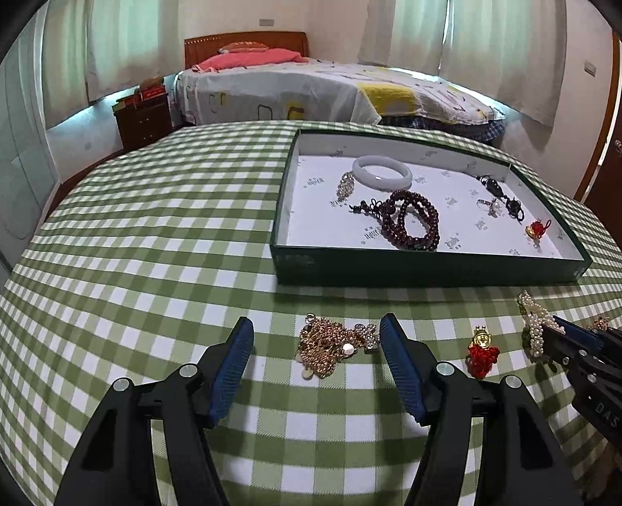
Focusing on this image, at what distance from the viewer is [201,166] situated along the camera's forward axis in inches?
11.30

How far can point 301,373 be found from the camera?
12.0cm

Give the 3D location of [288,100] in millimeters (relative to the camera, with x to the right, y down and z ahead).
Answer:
(-69, -462, 652)

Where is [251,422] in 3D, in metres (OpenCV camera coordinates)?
(-0.030, 0.083, 0.099)

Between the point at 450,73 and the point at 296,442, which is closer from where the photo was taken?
the point at 296,442

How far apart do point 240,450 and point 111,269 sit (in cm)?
17.6

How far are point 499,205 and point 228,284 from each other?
31.8 cm

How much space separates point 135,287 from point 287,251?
123 mm

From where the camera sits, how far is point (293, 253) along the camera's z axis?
0.444ft

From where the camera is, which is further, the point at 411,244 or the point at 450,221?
the point at 450,221

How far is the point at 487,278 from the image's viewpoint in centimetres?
15.2

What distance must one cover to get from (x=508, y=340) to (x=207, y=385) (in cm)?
18.3

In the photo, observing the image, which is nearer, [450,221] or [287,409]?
[287,409]

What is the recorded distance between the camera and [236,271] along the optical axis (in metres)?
0.168

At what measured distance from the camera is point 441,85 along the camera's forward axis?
1.165m

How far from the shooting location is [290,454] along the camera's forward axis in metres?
0.088

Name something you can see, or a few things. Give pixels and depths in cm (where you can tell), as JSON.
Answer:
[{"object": "dark green tray", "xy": [428, 267], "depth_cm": 14.2}, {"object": "white bangle", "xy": [382, 172]}, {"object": "round table", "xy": [152, 230], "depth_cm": 19.7}, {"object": "gold chain", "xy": [328, 346]}]

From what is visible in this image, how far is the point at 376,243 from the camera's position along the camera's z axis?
0.616ft
